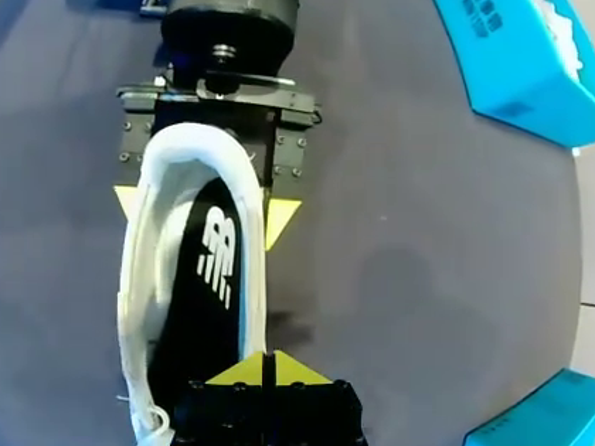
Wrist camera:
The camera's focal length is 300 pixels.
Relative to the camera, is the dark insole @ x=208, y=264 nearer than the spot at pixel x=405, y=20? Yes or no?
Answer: yes
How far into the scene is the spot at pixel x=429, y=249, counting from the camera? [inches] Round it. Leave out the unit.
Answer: 11
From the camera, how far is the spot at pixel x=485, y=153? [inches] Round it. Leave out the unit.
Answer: 12
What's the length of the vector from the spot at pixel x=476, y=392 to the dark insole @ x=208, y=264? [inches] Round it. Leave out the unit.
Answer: 14
